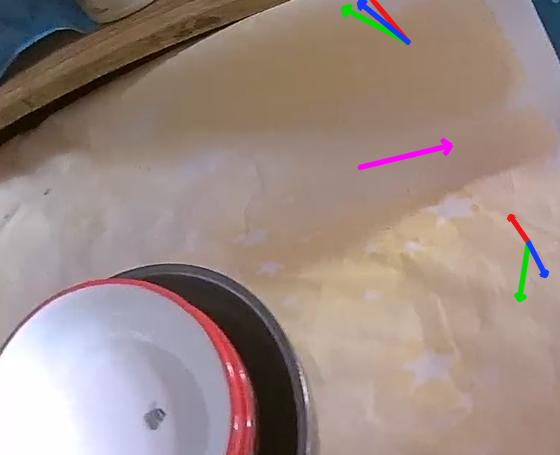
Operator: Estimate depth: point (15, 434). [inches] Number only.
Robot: 6
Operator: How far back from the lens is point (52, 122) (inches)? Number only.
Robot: 13
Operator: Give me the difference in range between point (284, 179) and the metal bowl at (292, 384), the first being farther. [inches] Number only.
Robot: 5
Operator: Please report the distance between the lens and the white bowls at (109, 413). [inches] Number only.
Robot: 6
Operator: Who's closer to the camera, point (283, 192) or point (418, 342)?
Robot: point (418, 342)
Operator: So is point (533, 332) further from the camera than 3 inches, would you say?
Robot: Yes
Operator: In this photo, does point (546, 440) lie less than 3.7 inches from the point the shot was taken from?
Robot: No
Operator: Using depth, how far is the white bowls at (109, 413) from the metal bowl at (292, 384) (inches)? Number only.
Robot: 2
